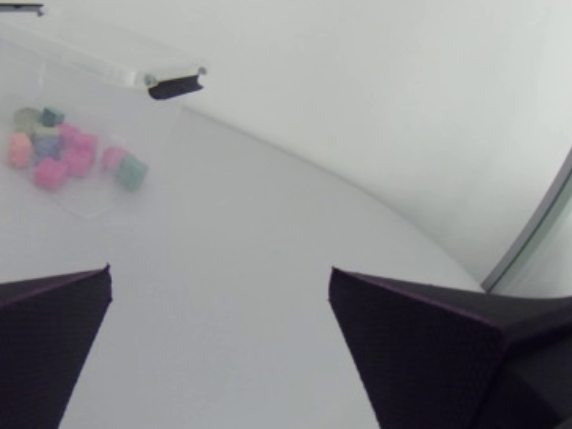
78 centimeters — is pixel column 250, row 239 closer than that to the camera?
yes
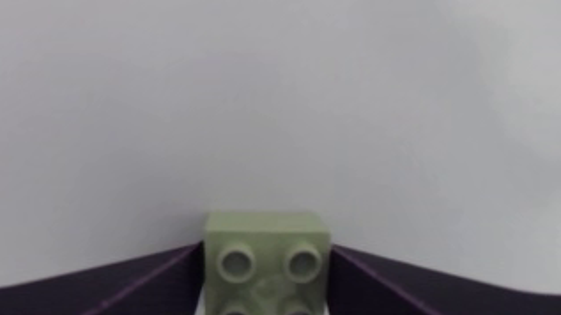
7.2 centimeters — is the pale green two-by-two duplo brick near column 268, row 275 closer than that to the camera?
no
